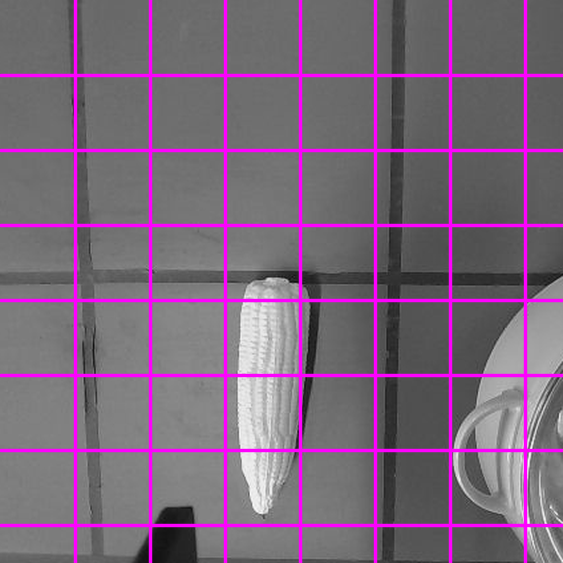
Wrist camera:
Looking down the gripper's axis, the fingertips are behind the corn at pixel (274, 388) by 28.0 cm.
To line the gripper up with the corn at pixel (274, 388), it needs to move 5.3 cm to the left.
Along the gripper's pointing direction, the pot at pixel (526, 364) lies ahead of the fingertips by 23.0 cm.
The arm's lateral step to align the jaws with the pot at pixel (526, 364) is 11.2 cm to the right.
